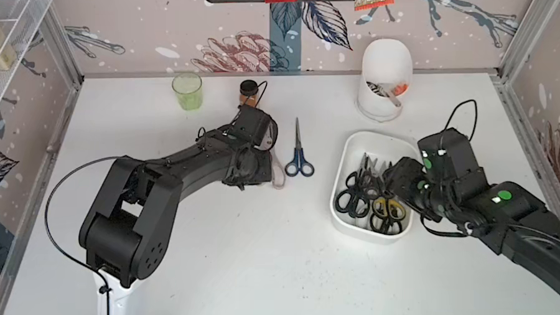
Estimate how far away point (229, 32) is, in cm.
119.4
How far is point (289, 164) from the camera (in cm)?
104.8
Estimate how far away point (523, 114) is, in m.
1.200
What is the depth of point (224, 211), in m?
0.967
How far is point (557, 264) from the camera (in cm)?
49.4
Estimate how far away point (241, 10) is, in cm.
114.8
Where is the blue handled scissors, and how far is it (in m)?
(299, 165), 1.040 m
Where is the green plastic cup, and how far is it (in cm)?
(188, 88), 113.4 cm
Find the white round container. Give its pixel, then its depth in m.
(388, 61), 1.074 m
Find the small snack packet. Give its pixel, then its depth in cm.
(361, 0), 90.9 cm
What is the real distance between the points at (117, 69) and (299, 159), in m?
0.590
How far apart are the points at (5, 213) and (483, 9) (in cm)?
122.8
